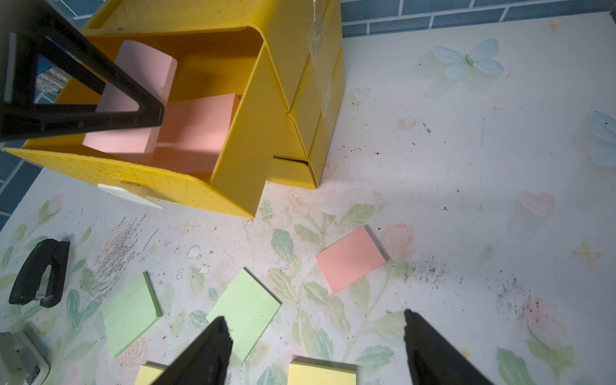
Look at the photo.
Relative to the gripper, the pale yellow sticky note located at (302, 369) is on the left.
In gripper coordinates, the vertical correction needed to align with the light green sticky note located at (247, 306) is 16.2 centimeters down.
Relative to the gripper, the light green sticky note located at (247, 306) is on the left.
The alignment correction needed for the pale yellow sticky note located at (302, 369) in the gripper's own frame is 1.6 centimeters left and 18.5 centimeters down.
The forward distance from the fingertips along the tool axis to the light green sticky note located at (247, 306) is 13.8 centimeters.
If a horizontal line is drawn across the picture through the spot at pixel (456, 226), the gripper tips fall below it.
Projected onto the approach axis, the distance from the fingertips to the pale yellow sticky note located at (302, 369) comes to 7.9 centimeters.
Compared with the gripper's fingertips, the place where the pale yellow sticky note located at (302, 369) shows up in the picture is lower.
